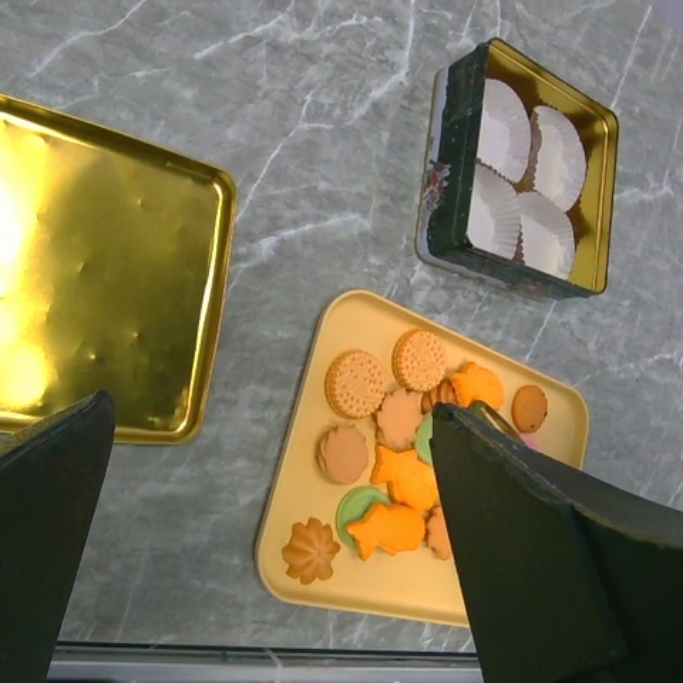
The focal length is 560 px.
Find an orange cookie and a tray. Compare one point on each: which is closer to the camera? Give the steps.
Orange cookie: pixel (353, 383), depth ≈ 39.6 cm
Tray: pixel (56, 256), depth ≈ 31.5 cm
Depths: 31.5 < 39.6
Answer: tray
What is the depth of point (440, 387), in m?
0.438
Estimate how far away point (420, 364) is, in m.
0.425
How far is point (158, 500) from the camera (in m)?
0.340
